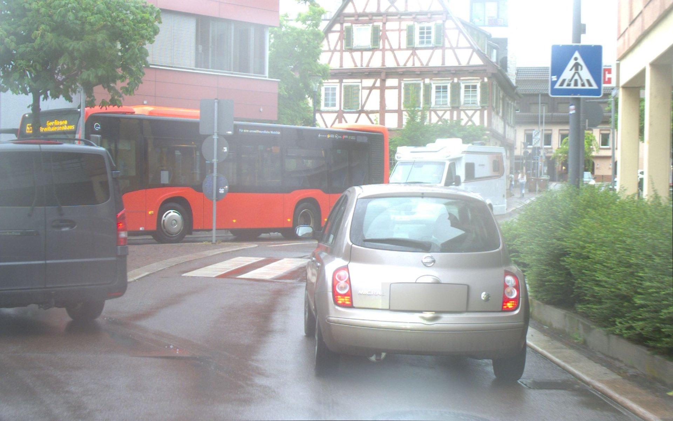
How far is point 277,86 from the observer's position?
121 ft

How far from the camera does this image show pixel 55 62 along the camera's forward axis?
20018 mm

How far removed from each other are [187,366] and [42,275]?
203 cm

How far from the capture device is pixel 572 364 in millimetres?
10316

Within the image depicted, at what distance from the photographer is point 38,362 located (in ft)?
35.8

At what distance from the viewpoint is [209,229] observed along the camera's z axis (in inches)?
1085

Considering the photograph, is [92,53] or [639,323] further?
[92,53]

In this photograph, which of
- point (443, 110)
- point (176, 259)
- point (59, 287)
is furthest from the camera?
point (443, 110)

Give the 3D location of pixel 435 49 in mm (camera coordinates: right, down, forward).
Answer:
(5023, -7663, 59272)

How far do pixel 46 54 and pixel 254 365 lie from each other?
1073cm

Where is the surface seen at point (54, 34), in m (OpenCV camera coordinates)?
(-4.55, -2.77, 19.55)

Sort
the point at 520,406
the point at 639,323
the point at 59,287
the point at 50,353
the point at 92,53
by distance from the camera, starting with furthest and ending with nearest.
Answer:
the point at 92,53, the point at 59,287, the point at 50,353, the point at 639,323, the point at 520,406

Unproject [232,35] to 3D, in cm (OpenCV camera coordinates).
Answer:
(-302, -504, 3584)

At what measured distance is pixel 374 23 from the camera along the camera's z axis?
60381 mm

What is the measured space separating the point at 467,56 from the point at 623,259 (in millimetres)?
49621

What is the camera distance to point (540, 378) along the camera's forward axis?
375 inches

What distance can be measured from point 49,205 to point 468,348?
4522 millimetres

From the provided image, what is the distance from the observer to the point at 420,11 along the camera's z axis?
195ft

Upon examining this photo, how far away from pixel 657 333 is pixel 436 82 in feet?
167

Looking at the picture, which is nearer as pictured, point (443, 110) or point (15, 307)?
point (15, 307)

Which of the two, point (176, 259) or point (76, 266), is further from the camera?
point (176, 259)

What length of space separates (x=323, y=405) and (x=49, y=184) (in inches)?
157

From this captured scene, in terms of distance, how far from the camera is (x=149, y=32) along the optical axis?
818 inches
